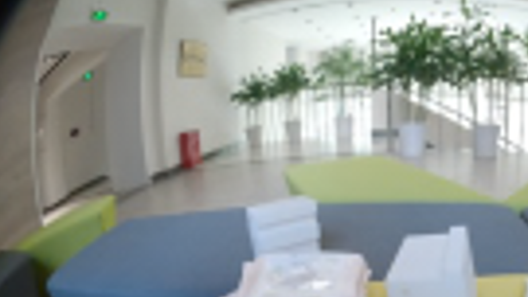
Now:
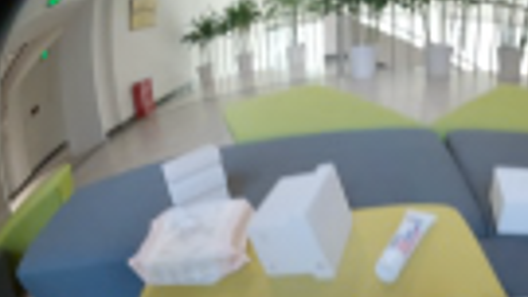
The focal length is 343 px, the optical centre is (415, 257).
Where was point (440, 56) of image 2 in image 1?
[487, 137]
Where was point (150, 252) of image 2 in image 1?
[251, 293]
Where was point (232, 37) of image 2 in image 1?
[281, 102]
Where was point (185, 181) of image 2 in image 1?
[273, 229]
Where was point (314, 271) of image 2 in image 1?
out of view
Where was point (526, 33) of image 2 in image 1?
out of view
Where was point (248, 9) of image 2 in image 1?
[298, 75]
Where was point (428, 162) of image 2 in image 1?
[516, 236]
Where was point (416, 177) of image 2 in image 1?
[509, 250]
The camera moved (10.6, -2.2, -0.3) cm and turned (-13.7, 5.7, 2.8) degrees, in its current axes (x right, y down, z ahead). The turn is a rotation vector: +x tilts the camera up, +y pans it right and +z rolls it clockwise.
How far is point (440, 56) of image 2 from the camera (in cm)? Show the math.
Same point in image 1: (487, 137)
Lens distortion: too large to triangulate
Estimated depth ≈ 349.7 cm
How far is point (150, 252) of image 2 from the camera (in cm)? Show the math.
Same point in image 1: (251, 293)
Lens distortion: too large to triangulate
Estimated depth ≈ 30.3 cm
